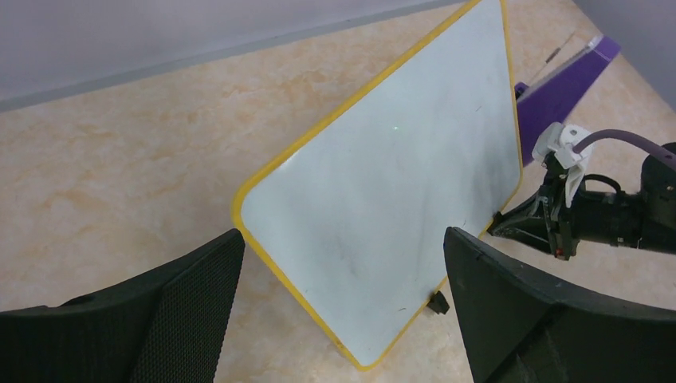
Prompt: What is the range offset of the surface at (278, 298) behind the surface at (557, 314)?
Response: roughly 35.1 centimeters

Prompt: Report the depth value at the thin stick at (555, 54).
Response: roughly 68.0 centimeters

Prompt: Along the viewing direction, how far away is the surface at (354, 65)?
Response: roughly 58.5 centimeters

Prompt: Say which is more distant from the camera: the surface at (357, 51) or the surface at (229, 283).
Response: the surface at (357, 51)

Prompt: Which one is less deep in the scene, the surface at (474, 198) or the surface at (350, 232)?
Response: the surface at (350, 232)

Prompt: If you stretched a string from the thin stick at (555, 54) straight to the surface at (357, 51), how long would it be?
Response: roughly 40.7 centimeters

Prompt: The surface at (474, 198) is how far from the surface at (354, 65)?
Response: roughly 30.8 centimeters

